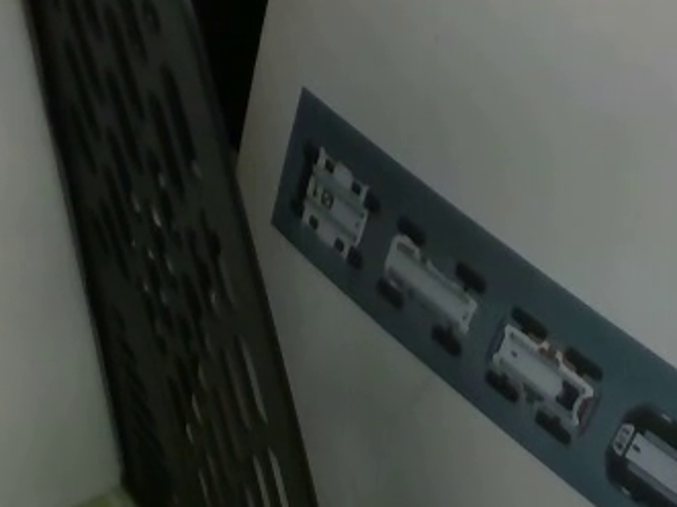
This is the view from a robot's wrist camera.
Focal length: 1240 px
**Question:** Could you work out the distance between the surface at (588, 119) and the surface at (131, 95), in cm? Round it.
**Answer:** About 10 cm.

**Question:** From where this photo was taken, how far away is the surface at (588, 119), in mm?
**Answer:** About 273 mm.

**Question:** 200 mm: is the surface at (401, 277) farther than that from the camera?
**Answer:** Yes.

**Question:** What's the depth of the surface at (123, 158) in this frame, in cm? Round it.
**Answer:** About 33 cm.

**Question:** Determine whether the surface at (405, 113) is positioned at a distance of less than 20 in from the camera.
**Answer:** Yes.

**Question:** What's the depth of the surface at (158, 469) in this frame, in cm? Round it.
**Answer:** About 45 cm.

